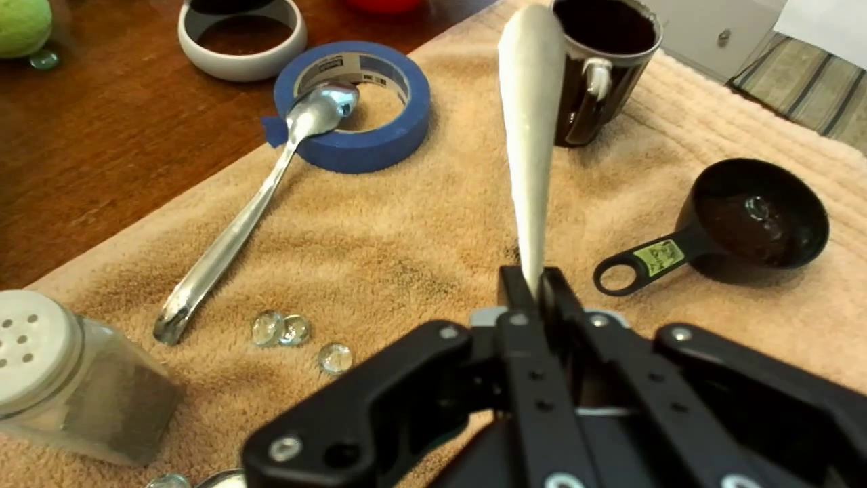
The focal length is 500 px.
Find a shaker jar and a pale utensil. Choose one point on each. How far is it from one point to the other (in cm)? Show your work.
Shaker jar: pixel (114, 400), depth ≈ 19.6 cm
Pale utensil: pixel (532, 114), depth ≈ 17.4 cm
Difference across the image ≈ 19.2 cm
Depth difference = 19.6 - 17.4 = 2.2 cm
Distance = √(difference across the image² + depth difference²) = √(19.2² + 2.2²) = 19.3 cm
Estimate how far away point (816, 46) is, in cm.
111.3
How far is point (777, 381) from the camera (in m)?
0.102
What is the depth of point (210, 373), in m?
0.260
